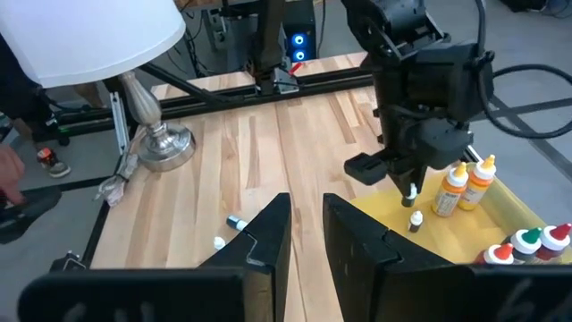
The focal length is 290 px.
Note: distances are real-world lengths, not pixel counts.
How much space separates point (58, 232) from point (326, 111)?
1686 mm

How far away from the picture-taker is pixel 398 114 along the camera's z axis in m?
0.360

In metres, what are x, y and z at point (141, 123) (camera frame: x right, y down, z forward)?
(-0.298, -0.074, 0.606)

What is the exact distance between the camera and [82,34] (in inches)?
14.99

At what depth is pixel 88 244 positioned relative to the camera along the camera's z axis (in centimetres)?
54.2

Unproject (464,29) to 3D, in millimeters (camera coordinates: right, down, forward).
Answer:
(1706, -1226, 2710)

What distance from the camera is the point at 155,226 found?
0.553 m

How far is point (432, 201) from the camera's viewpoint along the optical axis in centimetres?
52.5

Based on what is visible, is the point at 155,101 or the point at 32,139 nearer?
the point at 155,101

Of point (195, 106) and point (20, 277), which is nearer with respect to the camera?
point (195, 106)

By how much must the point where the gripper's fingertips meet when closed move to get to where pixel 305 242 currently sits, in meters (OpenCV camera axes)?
(0.026, 0.125, 0.389)

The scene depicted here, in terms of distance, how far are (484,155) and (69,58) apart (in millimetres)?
1918

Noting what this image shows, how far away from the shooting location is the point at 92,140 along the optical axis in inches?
83.66

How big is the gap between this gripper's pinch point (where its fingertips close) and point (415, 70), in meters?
0.274

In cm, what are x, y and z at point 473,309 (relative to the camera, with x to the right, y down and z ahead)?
(2.5, 2.0, 3.8)

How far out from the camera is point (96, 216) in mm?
583

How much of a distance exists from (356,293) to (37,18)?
488 mm

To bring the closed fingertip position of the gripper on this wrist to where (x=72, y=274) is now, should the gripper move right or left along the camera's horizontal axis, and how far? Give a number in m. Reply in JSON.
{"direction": "left", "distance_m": 0.036}

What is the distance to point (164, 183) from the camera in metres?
0.625

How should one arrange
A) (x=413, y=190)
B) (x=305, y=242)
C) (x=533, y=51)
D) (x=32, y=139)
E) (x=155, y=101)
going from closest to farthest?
(x=413, y=190)
(x=305, y=242)
(x=155, y=101)
(x=32, y=139)
(x=533, y=51)

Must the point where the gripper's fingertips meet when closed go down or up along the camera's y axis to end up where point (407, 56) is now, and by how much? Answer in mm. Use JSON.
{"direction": "up", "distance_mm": 131}

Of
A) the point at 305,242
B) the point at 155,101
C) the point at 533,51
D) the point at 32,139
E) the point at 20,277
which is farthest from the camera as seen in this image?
the point at 533,51

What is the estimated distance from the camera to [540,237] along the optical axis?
0.368m

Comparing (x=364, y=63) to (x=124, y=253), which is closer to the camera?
(x=364, y=63)

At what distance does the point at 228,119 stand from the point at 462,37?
275.5cm

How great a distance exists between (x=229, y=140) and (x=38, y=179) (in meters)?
1.929

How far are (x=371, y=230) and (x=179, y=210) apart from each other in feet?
1.815
